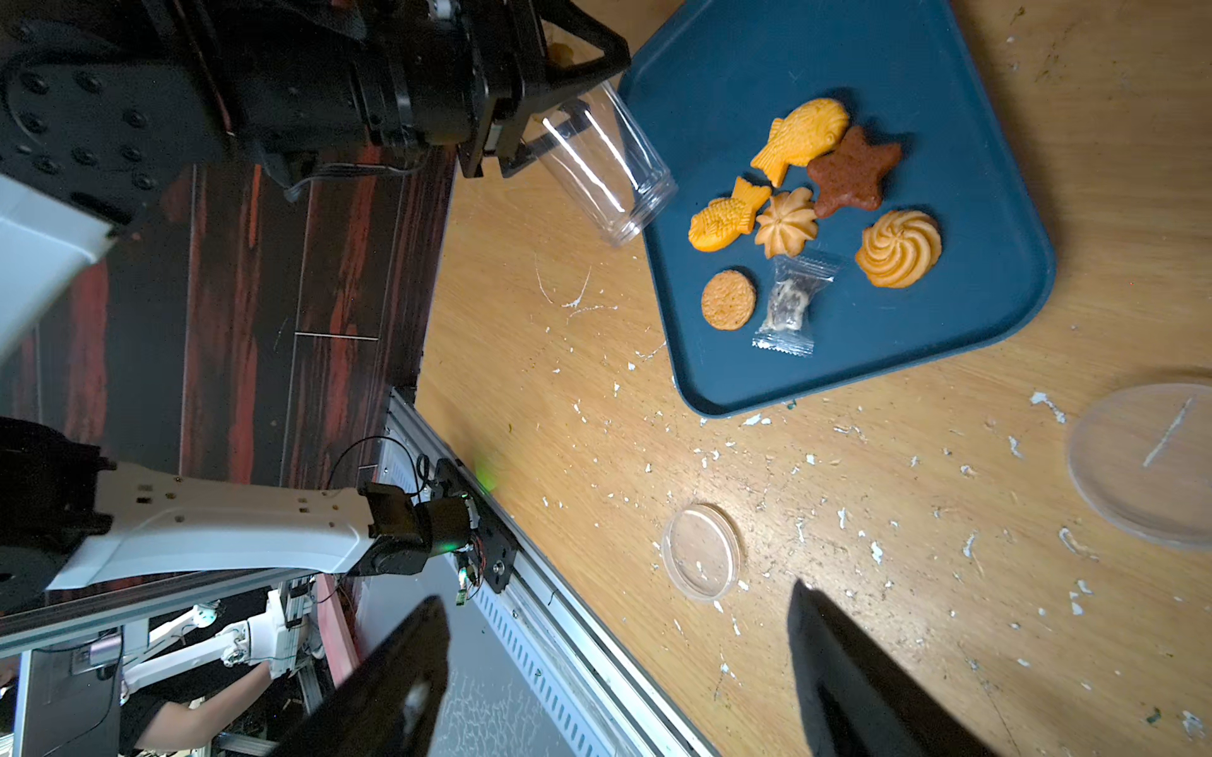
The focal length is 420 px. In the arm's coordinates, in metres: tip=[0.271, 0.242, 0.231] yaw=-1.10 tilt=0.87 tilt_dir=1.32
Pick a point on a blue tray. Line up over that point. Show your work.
Blue tray: at (738, 58)
Going straight down, the gripper lands at: (857, 483)
Gap right in the picture ≈ -0.068 m
Gap up in the picture ≈ 0.288 m
Picture right, in the arm's axes = (cos(yaw), sin(yaw)) = (cos(-1.10), sin(-1.10)) = (0.454, -0.891)
Picture up, in the arm's axes = (-sin(yaw), cos(yaw)) = (0.891, 0.454)
Move = gap right × picture right + gap up × picture up = -0.068 × (0.454, -0.891) + 0.288 × (0.891, 0.454) = (0.226, 0.191) m
Goal = tip + move = (0.271, 0.242) + (0.226, 0.191) = (0.497, 0.433) m
Distance to move = √(0.226² + 0.191²) = 0.296 m
Lined up before moving (within 0.02 m)? 0.296 ≥ 0.02, so no
